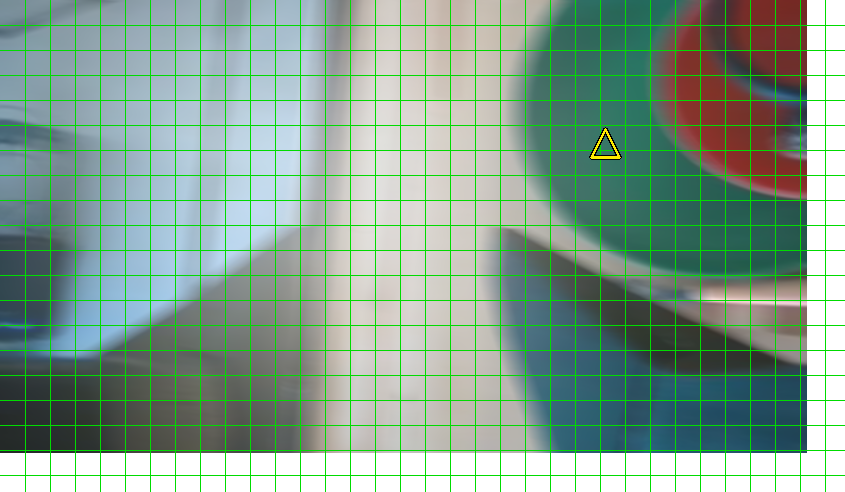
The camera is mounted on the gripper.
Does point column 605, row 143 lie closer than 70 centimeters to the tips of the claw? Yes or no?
yes

